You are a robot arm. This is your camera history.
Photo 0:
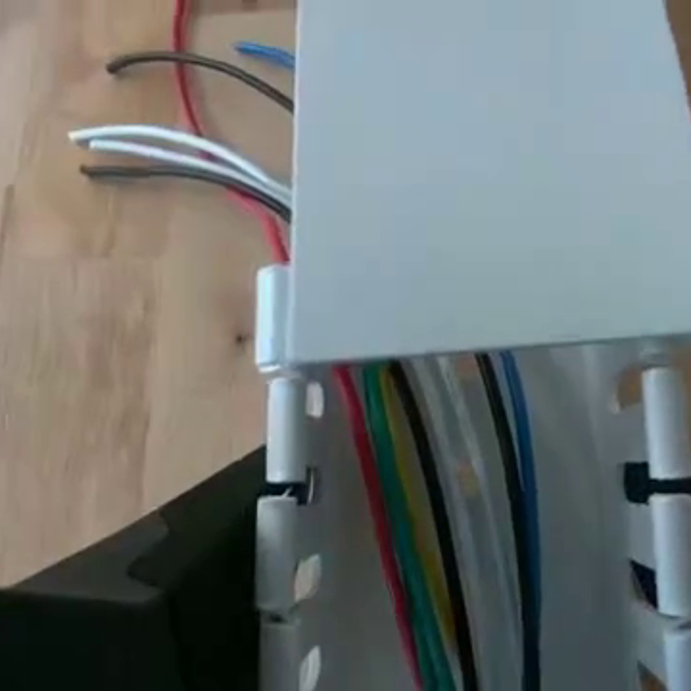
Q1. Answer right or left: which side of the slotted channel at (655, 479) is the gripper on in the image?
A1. left

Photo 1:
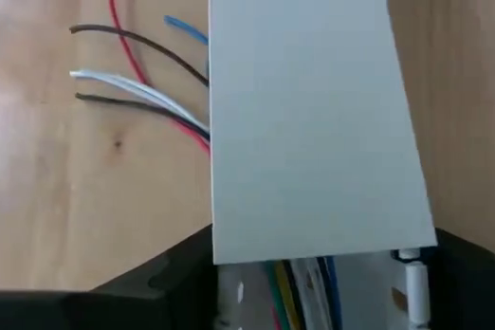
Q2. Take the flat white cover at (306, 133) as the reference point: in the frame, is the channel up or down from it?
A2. down

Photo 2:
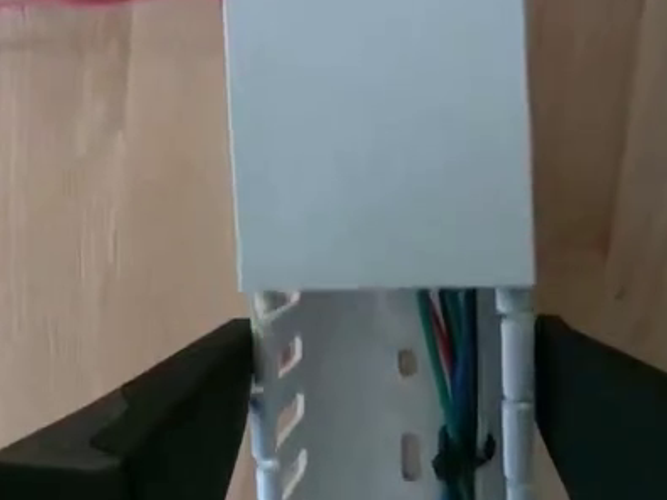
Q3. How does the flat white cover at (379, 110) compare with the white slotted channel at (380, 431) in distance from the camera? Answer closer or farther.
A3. closer

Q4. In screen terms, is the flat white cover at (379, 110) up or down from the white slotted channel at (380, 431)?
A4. up

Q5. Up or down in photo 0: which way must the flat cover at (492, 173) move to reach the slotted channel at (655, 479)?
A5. down

